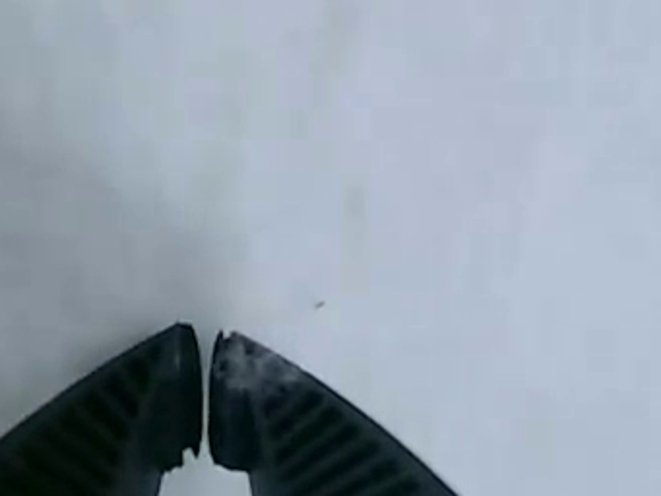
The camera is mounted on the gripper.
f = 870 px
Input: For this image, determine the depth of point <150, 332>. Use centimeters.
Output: 13.5 centimeters
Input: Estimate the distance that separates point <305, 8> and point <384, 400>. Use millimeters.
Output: 66 millimeters
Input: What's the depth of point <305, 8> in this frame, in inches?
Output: 5.2 inches
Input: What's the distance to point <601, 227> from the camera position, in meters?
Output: 0.154 meters
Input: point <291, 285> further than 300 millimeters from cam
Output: no
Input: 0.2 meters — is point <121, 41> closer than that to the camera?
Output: yes
